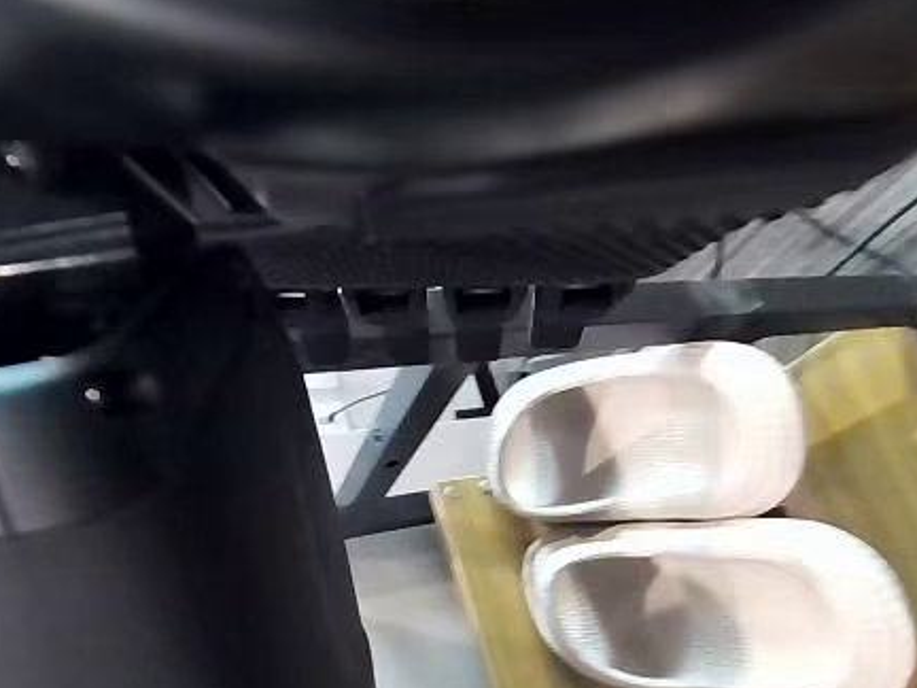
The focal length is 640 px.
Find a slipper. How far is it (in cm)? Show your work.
Location: (684, 430)
Edges: (491, 431), (803, 431)
Span in pixels = 803 - 491 = 312 px
True span ≈ 16.3 cm
Depth = focal length * true span / span in pixels = 640 * 16.3 / 312 = 33.4 cm
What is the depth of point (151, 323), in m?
0.05
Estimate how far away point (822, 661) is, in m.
0.27
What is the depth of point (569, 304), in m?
0.11
